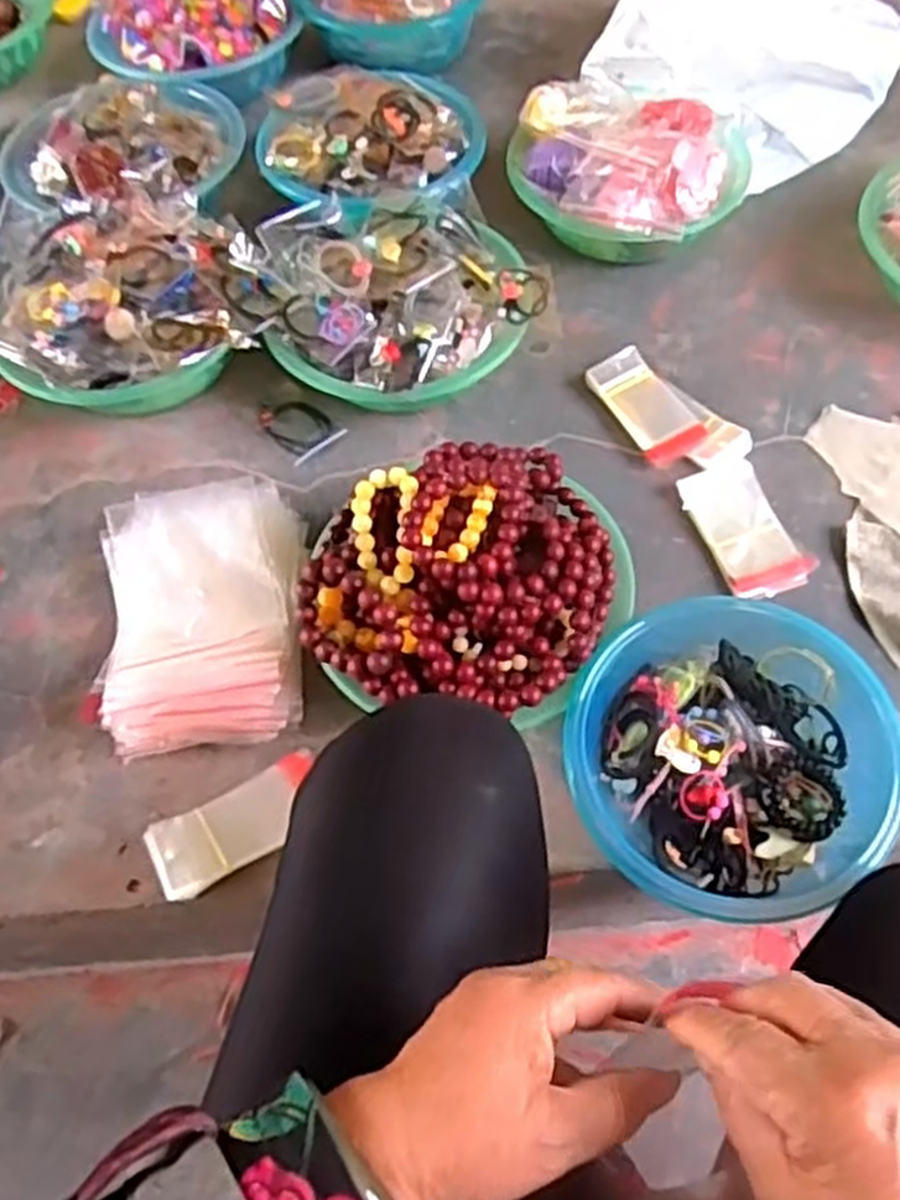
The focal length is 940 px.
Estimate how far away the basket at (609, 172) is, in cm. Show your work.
Edge pixels: (506, 171), (751, 171)
True span ≈ 24.5 cm
Span in the image = 751 - 506 = 245 px
Distance = focal length · true span / span in the image = 940 · 24.5 / 245 = 94.0 cm
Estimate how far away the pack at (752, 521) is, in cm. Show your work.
Edge pixels: (709, 466), (782, 593)
True span ≈ 12.3 cm
Span in the image = √((782 - 709)² + (593 - 466)²) = 146 px
Distance = focal length · true span / span in the image = 940 · 12.3 / 146 = 79.2 cm
